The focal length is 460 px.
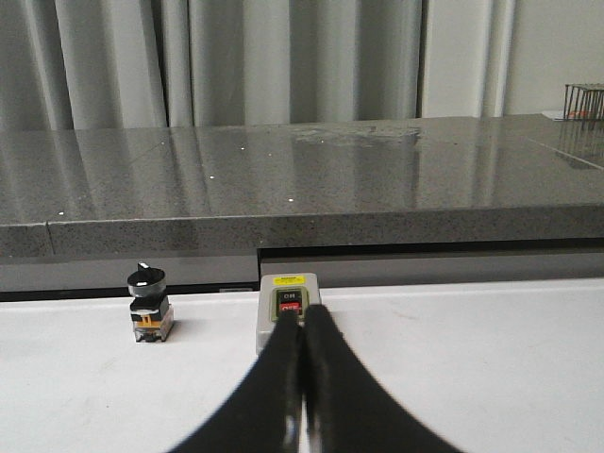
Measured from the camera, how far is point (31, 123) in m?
1.117

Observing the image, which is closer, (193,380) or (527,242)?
(193,380)

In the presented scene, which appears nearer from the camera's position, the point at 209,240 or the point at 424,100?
the point at 209,240

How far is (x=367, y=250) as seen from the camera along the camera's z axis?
0.551m

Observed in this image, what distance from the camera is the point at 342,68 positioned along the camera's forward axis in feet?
3.580

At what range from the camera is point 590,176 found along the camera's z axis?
0.622 meters

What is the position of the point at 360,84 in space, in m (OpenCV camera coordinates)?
(0.142, -0.306, 1.088)

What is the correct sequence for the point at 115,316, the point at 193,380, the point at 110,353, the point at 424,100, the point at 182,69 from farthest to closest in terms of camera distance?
the point at 424,100 → the point at 182,69 → the point at 115,316 → the point at 110,353 → the point at 193,380

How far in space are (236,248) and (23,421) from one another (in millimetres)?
249

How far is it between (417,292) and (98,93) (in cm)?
89.4

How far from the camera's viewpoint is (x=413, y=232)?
1.706 ft

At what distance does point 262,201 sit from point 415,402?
28.8 centimetres

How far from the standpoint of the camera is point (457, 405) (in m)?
0.370

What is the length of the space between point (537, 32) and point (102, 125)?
3.348 ft

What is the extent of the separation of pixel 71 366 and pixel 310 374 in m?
0.414

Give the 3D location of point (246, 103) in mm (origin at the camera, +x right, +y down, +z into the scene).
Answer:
(-127, -273, 1131)

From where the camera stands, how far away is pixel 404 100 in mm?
1118

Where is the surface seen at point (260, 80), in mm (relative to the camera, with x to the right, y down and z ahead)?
(-92, -319, 1100)

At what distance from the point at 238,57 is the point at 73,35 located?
356 millimetres

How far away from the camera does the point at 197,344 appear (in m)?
0.453

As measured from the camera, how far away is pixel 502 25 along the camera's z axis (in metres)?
1.038

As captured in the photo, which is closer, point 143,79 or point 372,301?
point 372,301

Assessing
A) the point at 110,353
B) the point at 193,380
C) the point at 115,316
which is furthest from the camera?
the point at 115,316
